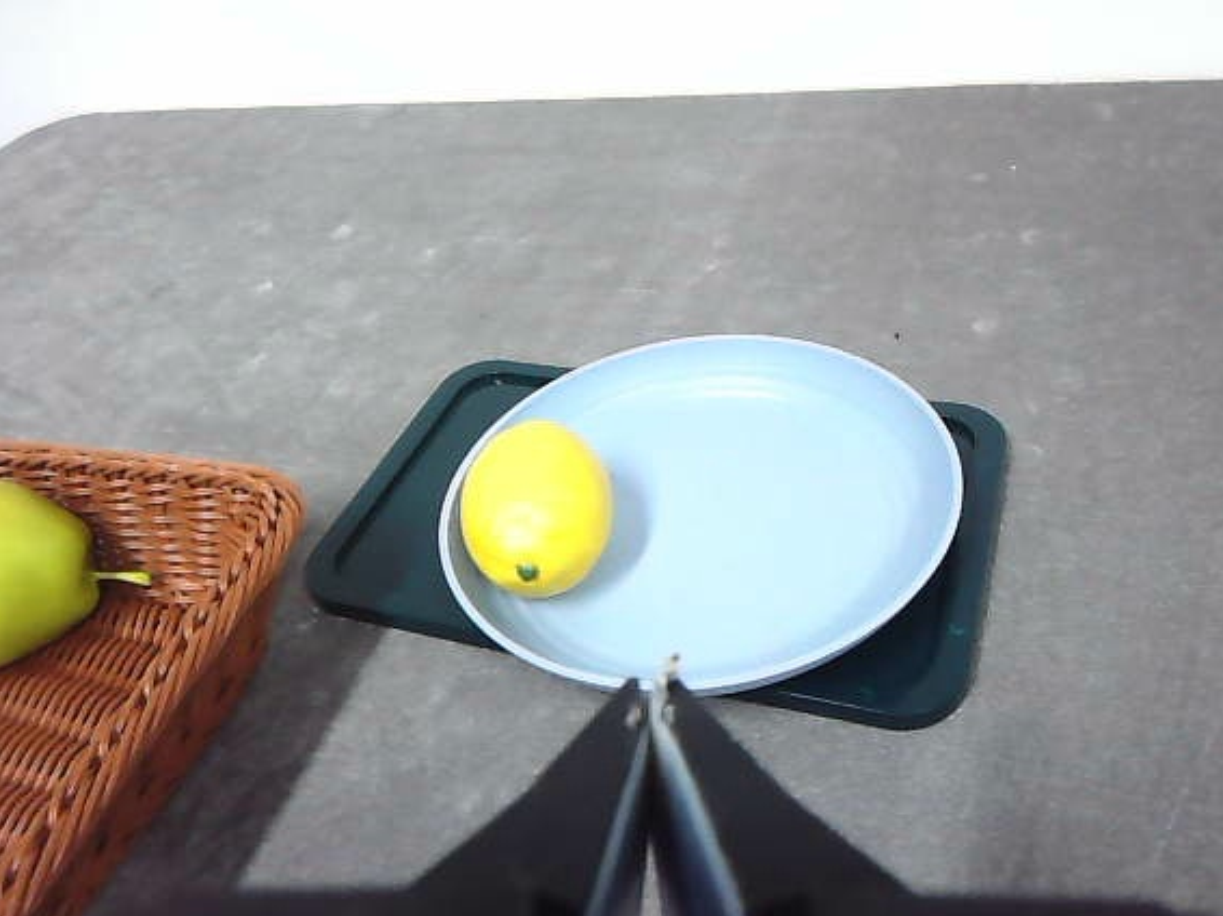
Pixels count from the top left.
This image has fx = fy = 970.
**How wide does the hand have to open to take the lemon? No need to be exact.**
6 centimetres

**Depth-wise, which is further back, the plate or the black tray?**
the plate

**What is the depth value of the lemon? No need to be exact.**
34 centimetres

